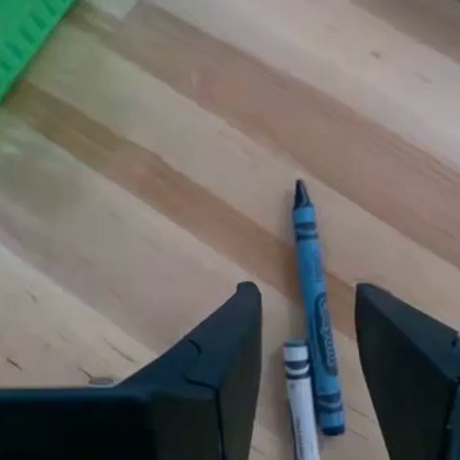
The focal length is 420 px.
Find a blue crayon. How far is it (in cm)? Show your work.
Location: (308, 248)
Edges: (299, 180), (332, 435)
Apparent span = sqrt((332 - 299)^2 + (435 - 180)^2) = 257 px
Actual span: about 9.2 cm
Depth = focal length * actual span / apparent span = 420 * 9.2 / 257 = 15.0 cm
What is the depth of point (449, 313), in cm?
15.4
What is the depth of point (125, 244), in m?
0.158
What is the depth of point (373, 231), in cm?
15.8
